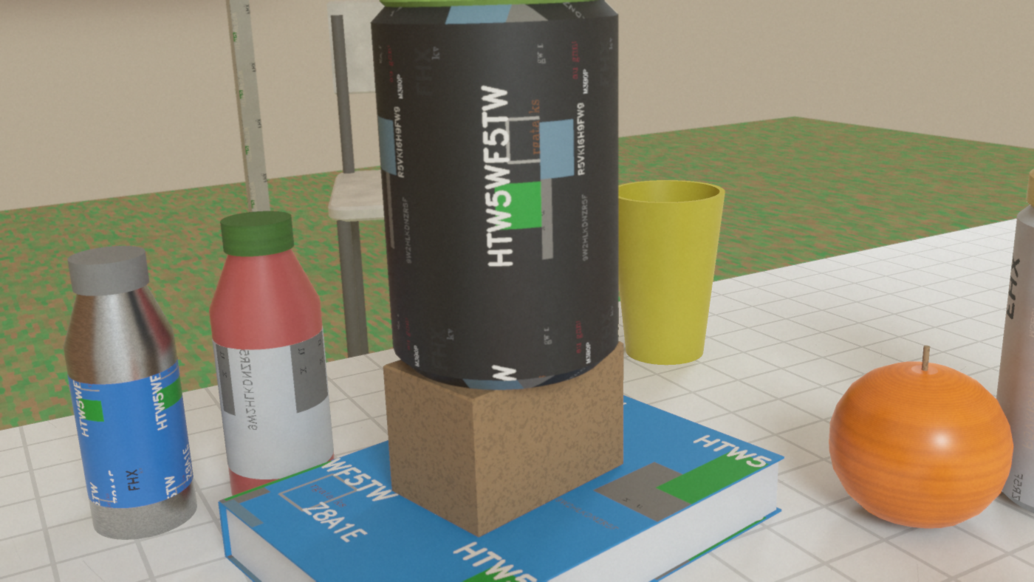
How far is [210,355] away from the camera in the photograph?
8.491 ft

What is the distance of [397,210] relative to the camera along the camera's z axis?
363 mm

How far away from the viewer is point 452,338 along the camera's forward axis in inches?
14.23

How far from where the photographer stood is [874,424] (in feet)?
1.329

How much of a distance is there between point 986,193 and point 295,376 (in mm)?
4222

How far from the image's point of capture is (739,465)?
427mm

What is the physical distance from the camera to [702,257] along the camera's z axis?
0.591m

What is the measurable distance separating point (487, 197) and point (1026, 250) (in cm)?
22.6

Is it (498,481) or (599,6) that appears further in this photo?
(498,481)

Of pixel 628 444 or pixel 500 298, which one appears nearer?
pixel 500 298

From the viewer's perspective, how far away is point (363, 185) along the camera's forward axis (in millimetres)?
2269

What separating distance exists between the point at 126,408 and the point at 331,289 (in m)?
2.733

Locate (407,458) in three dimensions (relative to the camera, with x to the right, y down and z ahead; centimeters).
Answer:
(-4.3, 6.5, 40.0)

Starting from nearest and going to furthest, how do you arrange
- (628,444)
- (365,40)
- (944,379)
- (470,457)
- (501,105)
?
(501,105) < (470,457) < (944,379) < (628,444) < (365,40)

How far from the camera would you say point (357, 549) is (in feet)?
1.222

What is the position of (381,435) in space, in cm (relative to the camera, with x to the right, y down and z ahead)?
(-7.0, 7.4, 52.8)

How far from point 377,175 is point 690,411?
190.8 cm

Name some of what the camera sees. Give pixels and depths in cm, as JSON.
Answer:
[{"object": "bottle", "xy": [127, 397], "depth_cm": 41.8}, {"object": "book", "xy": [563, 539], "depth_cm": 37.5}]
